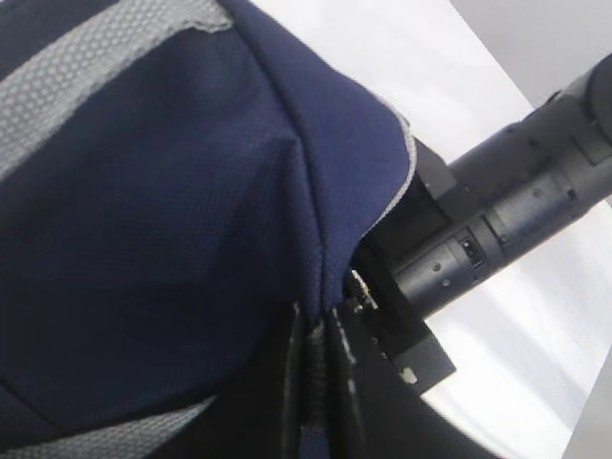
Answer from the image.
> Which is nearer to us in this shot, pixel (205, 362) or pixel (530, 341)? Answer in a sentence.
Of pixel (205, 362) and pixel (530, 341), the one in front from the camera's view is pixel (205, 362).
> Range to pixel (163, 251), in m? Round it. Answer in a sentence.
The distance from the camera to pixel (163, 251) is 0.12 meters.
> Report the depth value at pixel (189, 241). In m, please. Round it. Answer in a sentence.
Relative to the camera, pixel (189, 241) sits at a depth of 0.12 meters.
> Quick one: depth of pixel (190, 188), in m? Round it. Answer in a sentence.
Looking through the camera, pixel (190, 188) is about 0.12 meters away.
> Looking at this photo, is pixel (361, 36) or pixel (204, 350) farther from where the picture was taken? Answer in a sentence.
Out of pixel (361, 36) and pixel (204, 350), the one further from the camera is pixel (361, 36).
